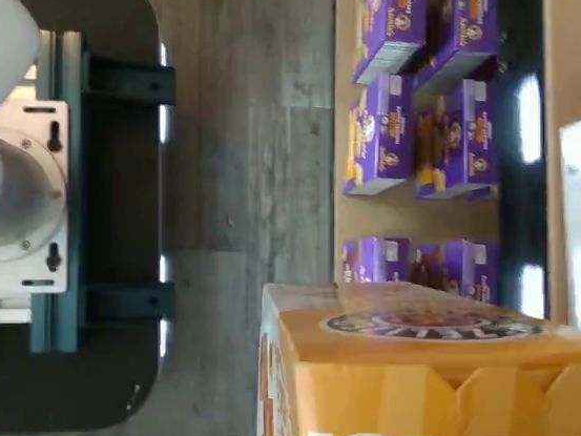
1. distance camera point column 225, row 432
102.7 centimeters
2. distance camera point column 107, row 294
67.3 centimeters
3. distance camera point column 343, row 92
103.2 centimeters
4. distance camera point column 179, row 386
102.4 centimeters
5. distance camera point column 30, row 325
64.0 centimeters
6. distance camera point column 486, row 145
83.1 centimeters
